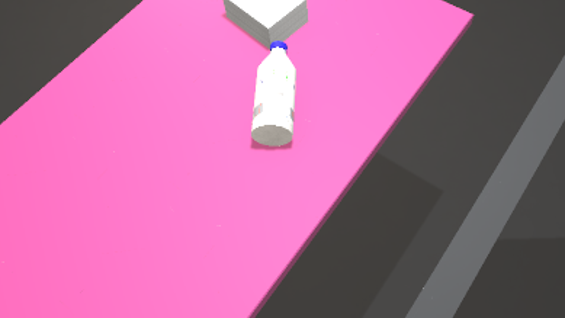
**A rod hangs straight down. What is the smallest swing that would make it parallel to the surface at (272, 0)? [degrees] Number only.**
90

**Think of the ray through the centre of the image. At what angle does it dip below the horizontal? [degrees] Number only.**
61

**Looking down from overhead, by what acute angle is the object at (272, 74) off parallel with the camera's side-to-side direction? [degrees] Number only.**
87

